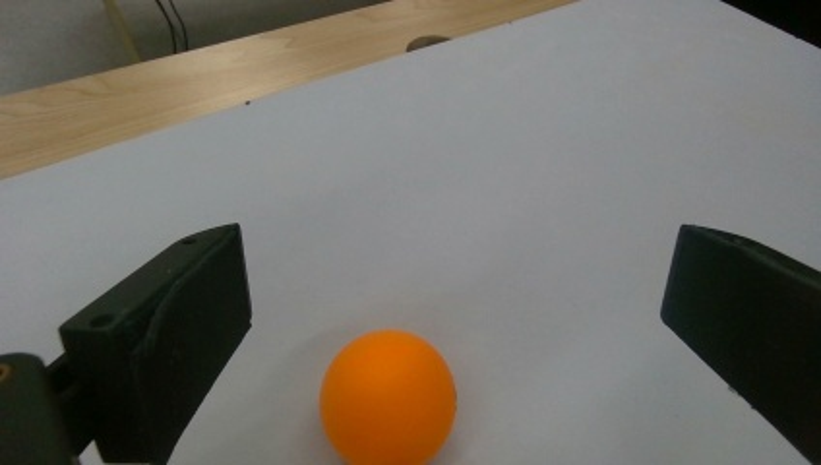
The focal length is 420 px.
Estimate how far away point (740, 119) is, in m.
0.264
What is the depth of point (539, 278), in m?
0.182
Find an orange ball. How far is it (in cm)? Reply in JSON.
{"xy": [388, 407], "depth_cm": 11.3}
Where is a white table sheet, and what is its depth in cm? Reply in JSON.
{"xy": [502, 165], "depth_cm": 22.2}
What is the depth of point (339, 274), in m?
0.176
